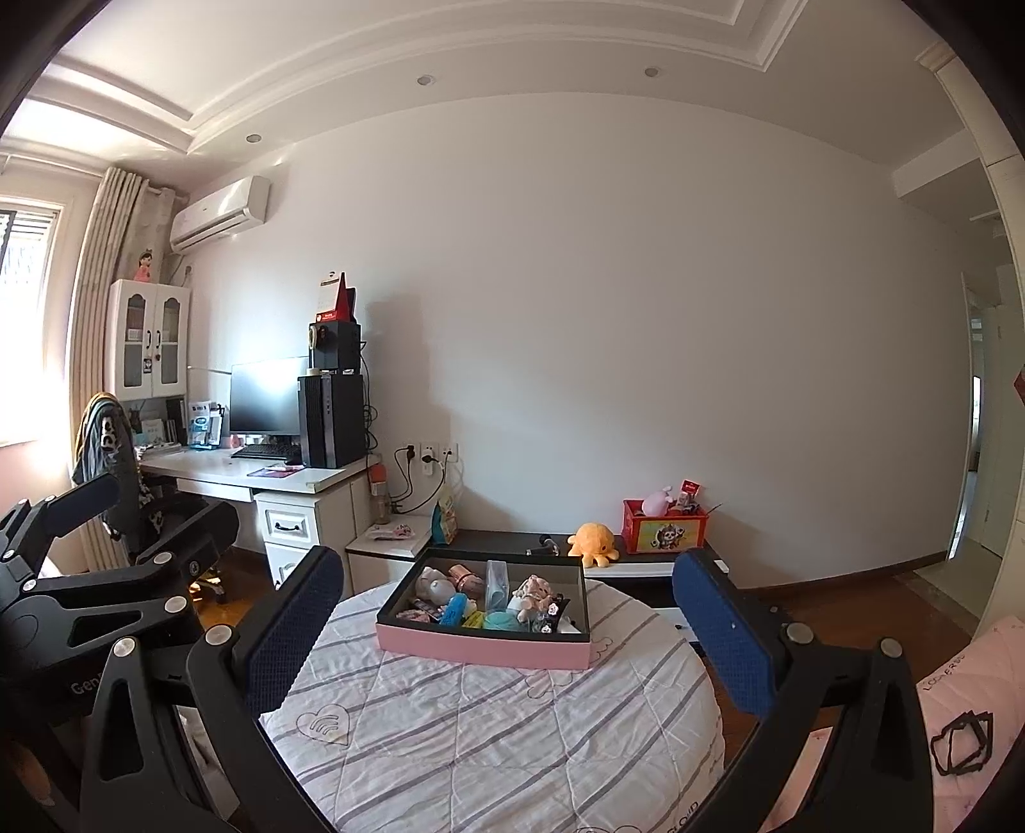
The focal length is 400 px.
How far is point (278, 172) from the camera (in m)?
1.655
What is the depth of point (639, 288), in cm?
152.6
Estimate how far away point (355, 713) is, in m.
0.336
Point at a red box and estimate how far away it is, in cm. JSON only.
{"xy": [667, 533], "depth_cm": 141.9}
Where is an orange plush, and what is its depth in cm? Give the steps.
Pixel: (592, 542)
Edges: (592, 522), (594, 564)
Size in the image = √((594 − 592)² + (564 − 522)²) = 42 px
Real size ≈ 15.5 cm
Depth = focal length × real size ÷ size in the image = 400 × 15.5 ÷ 42 = 147.6 cm
